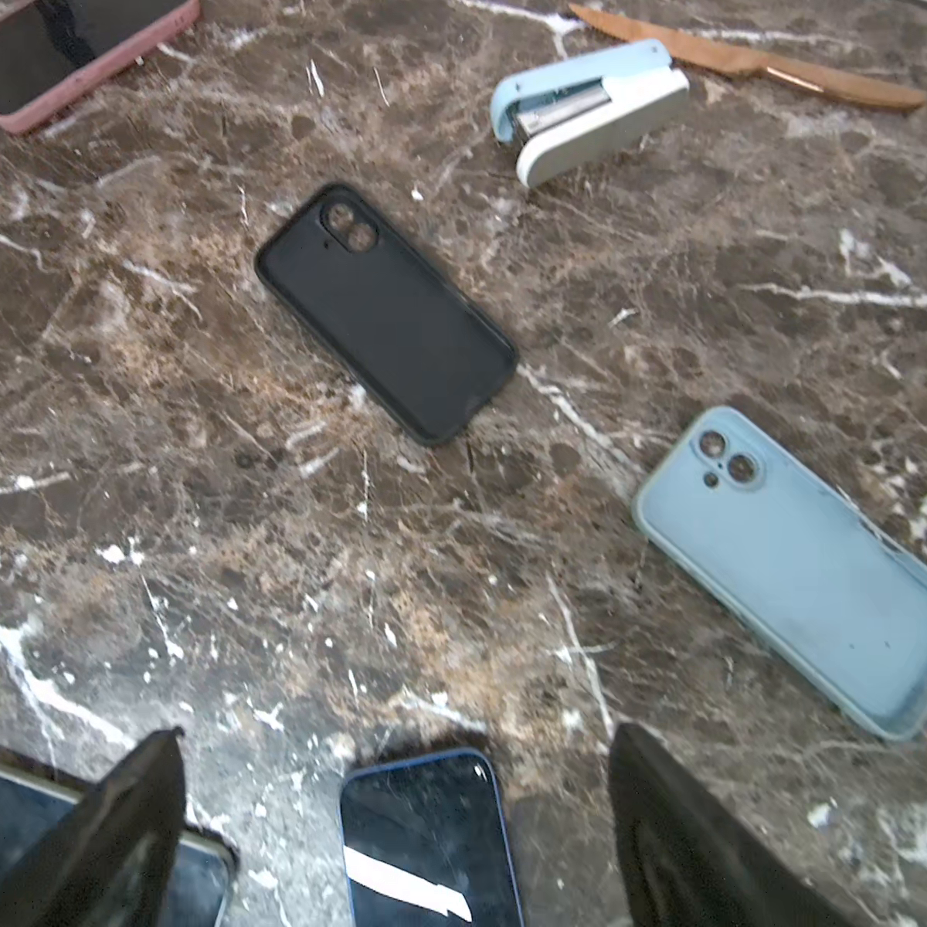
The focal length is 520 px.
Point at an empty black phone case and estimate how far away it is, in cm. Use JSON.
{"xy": [386, 314], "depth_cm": 28.7}
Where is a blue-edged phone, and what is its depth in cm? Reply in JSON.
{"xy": [430, 843], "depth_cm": 22.8}
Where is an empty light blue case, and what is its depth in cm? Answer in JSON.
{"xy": [803, 570], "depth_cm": 24.9}
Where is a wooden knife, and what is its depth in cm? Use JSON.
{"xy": [755, 60], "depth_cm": 31.5}
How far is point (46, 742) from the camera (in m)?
0.246
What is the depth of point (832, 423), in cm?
26.9
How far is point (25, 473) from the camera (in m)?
0.276
